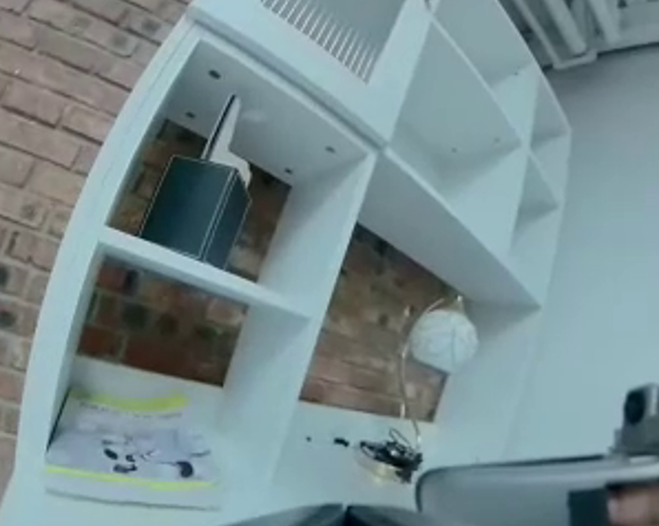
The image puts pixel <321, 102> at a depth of 42.7 cm.
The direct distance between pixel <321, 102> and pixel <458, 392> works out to 87.9 cm.
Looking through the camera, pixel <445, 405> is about 94.1 cm away.
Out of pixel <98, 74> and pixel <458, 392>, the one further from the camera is pixel <458, 392>.
